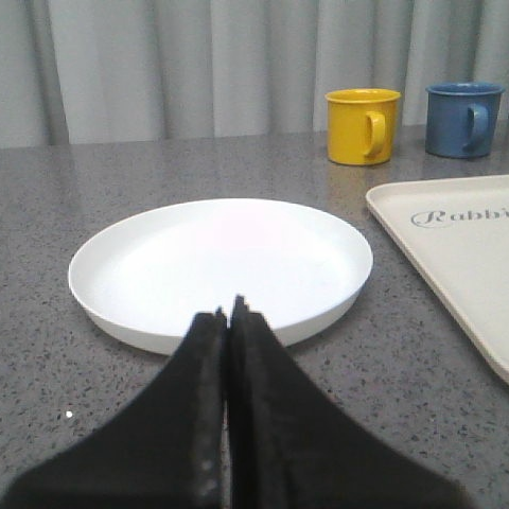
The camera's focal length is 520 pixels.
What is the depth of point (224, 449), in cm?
20.1
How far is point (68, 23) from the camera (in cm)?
66.2
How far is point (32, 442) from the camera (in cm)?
21.7
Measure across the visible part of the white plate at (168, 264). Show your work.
Physical size ≈ 17.7 cm
Opposite edges: (70, 286), (371, 262)
Size in pixels = √((371 - 70)² + (286 - 262)²) = 302 px
